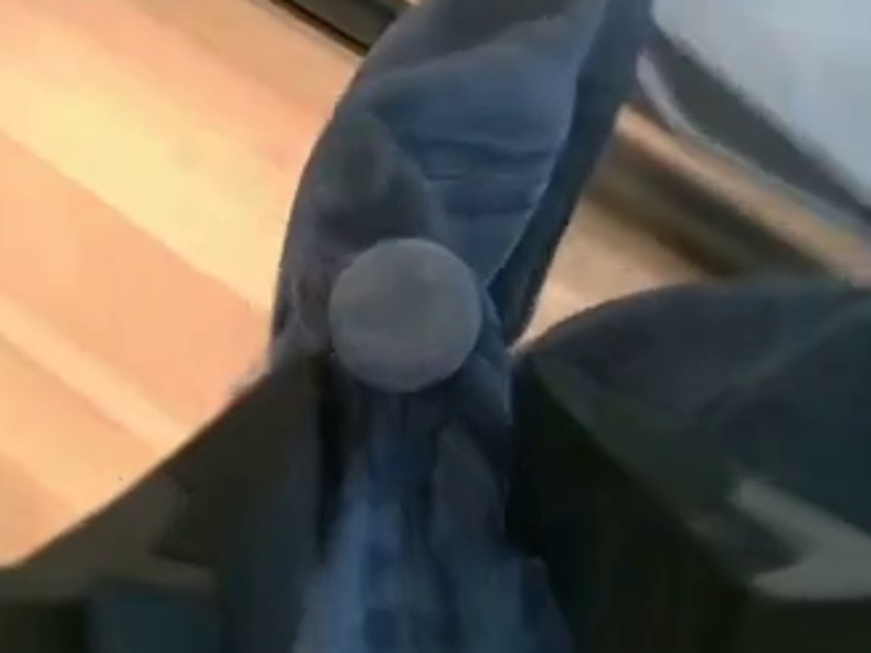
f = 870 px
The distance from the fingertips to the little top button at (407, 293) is 2.1 cm.
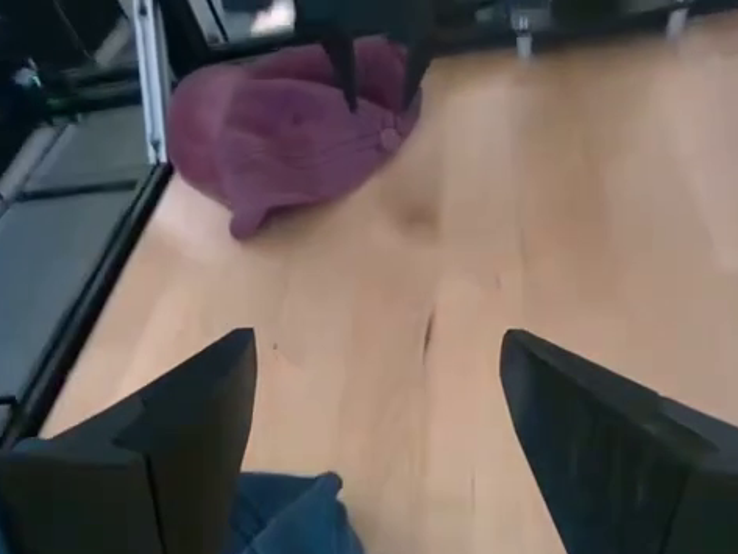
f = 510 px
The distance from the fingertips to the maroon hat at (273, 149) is 29.1 cm.
